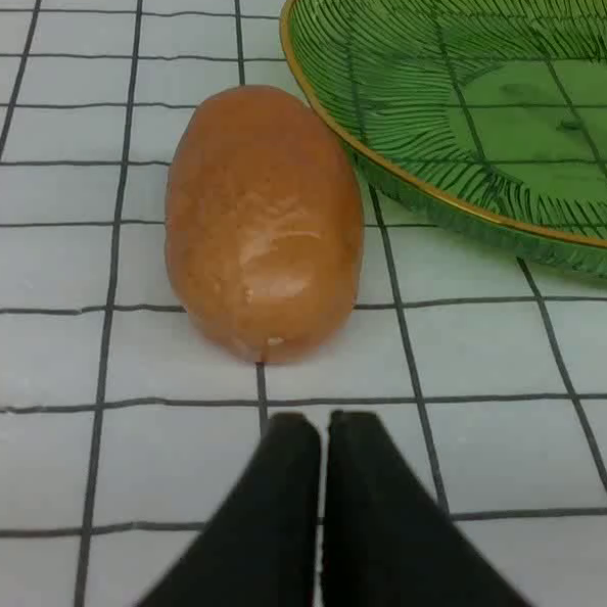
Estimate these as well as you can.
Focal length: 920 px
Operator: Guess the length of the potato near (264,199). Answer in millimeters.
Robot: 90 millimeters
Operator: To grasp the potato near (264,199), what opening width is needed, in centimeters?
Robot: 5.8 centimeters
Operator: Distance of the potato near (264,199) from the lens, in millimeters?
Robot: 258 millimeters
